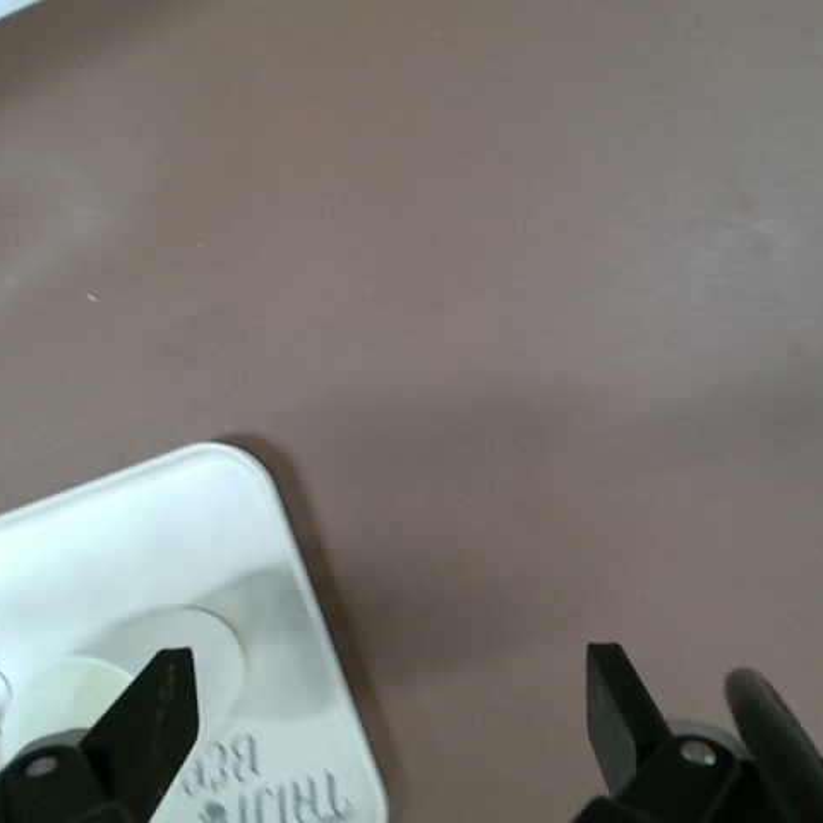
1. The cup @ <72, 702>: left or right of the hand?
Left.
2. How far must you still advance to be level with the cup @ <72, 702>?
11.4 cm.
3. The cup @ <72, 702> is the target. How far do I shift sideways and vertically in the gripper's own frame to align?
Left by 14.5 cm / down by 7.9 cm.
